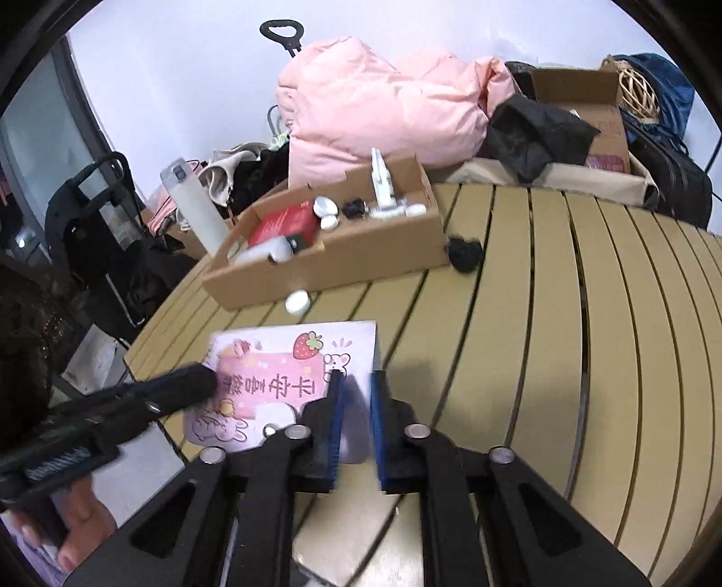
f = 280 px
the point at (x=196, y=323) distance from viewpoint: 384 mm
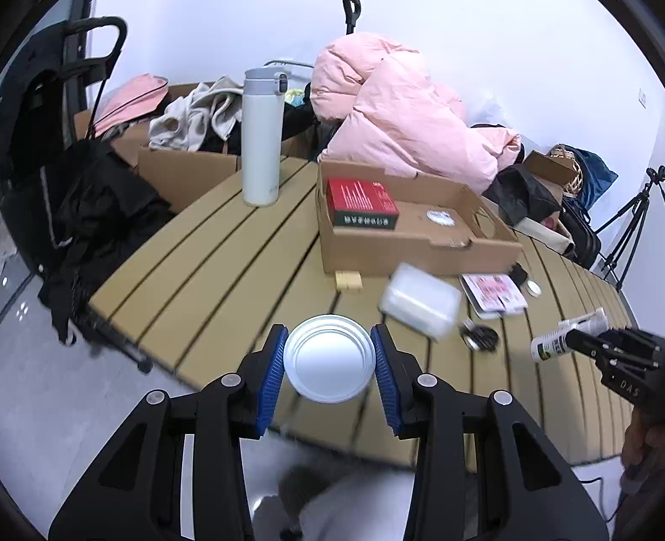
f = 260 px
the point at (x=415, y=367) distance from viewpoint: 88 mm
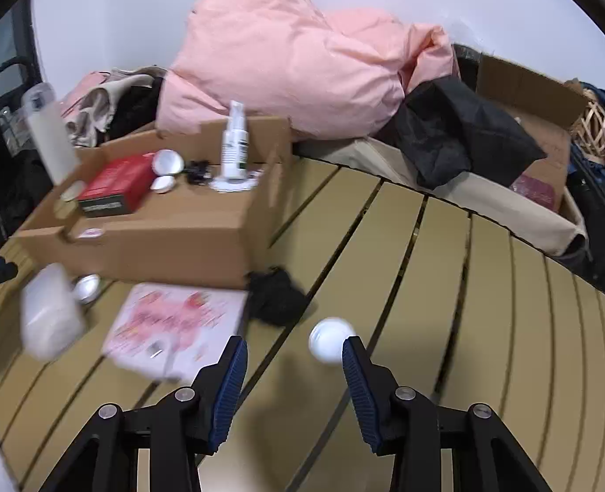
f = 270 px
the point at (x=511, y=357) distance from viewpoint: 152 mm
